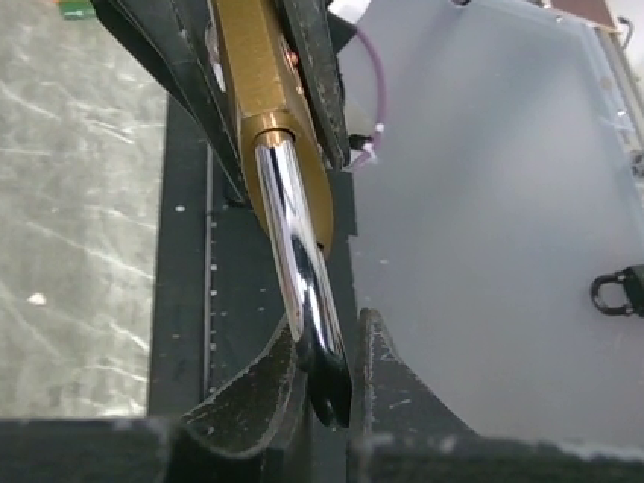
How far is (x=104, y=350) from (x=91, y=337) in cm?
1.1

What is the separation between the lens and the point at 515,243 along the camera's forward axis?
56.9 cm

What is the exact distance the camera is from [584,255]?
0.595 meters

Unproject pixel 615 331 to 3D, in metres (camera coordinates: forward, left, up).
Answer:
(0.559, -0.288, -0.089)

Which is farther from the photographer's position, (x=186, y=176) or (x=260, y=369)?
(x=186, y=176)

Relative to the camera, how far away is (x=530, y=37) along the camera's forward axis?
760 millimetres

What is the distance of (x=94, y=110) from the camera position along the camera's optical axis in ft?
1.597

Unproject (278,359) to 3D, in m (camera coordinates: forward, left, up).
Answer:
(0.106, 0.007, -0.021)

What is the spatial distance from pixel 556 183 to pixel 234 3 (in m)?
0.574

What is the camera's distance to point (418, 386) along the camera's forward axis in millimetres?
93

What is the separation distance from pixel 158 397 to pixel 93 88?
0.845ft

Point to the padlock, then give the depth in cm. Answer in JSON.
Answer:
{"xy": [251, 41], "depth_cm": 12.6}

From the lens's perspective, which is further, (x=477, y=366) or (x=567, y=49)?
(x=567, y=49)

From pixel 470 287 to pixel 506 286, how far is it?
0.137 ft

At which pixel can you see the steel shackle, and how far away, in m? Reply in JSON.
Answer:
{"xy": [290, 224], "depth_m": 0.114}

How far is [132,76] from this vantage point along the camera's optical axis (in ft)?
1.690

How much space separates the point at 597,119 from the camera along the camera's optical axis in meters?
0.725

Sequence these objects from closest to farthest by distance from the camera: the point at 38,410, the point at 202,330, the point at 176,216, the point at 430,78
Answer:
1. the point at 38,410
2. the point at 202,330
3. the point at 176,216
4. the point at 430,78

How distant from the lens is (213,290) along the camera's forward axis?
445 mm
